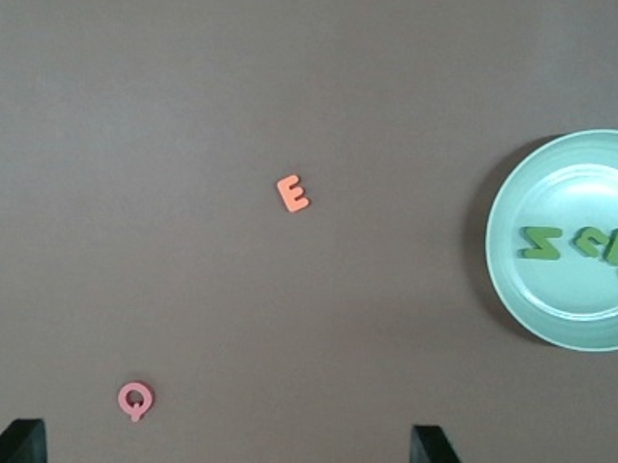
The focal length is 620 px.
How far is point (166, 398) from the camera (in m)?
0.604
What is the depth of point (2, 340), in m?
0.609
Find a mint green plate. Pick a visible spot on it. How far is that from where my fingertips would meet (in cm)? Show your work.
Where the fingertips would meet: at (229, 454), depth: about 16.4 cm
Mint green plate: at (594, 297), depth: about 57.0 cm
Forward = object depth - fingertip depth = 57.0 - 16.4 = 40.6 cm
Right of the fingertips: about 31.3 cm
Down from the fingertips: about 0.9 cm
Total distance = sqrt(forward^2 + right^2 + down^2) = sqrt(40.6^2 + 31.3^2 + 0.9^2) = 51.3 cm
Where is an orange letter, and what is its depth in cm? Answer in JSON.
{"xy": [293, 197], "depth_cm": 57.6}
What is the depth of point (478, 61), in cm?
56.5
